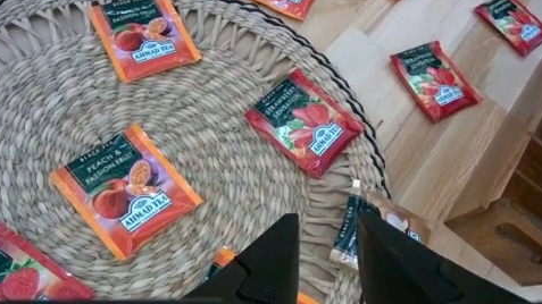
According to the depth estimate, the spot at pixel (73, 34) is 30.3 cm from the camera.
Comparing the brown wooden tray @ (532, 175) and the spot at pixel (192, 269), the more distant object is the brown wooden tray @ (532, 175).
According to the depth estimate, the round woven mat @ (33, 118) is 27.0 cm from the camera.
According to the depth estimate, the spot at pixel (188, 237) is 24.7 cm from the camera.
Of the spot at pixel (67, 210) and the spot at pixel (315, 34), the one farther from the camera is the spot at pixel (315, 34).
